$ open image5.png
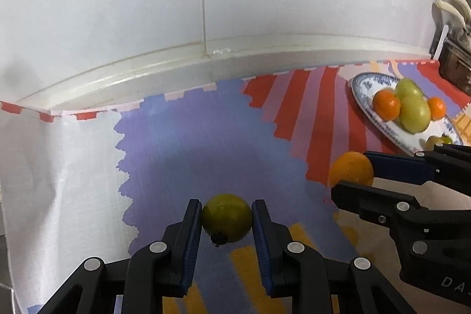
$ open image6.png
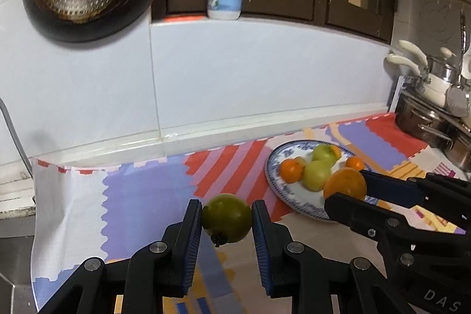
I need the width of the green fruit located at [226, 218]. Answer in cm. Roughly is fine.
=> 3 cm.
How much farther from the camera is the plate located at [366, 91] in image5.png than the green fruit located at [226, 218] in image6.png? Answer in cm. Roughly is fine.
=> 16 cm.
